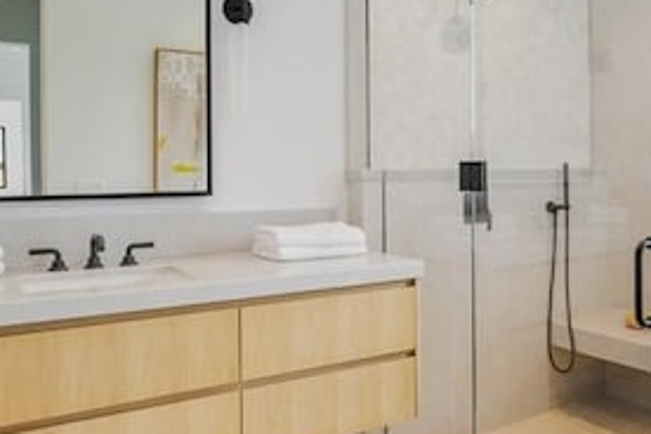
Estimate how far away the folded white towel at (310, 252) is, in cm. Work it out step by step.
Edge pixels: (253, 253), (367, 253)
Physical size ≈ 37.4 cm
Size in pixels = 367 − 253 = 114 px
Focal length ≈ 680 px
Depth = focal length × physical size / size in pixels = 680 × 37.4 / 114 = 223.1 cm
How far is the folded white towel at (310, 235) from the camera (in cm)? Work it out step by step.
Edge pixels: (253, 233), (366, 235)
Physical size ≈ 37.3 cm
Size in pixels = √((366 − 253)² + (235 − 233)²) = 113 px
Depth = focal length × physical size / size in pixels = 680 × 37.3 / 113 = 224.5 cm
